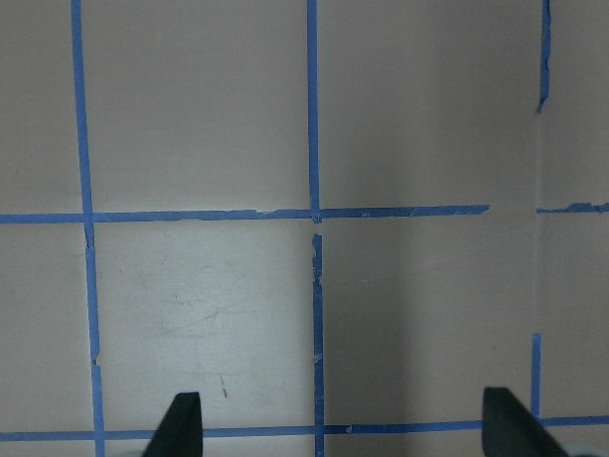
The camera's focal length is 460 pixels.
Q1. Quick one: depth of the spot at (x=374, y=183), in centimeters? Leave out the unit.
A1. 49.2

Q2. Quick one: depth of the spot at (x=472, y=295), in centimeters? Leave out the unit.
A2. 50.2

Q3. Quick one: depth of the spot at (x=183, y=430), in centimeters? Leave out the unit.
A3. 12.4

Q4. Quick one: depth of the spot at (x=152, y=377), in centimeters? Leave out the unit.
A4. 50.0

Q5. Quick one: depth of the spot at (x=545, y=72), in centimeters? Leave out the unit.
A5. 48.9

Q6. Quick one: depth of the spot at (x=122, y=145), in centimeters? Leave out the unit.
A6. 48.3

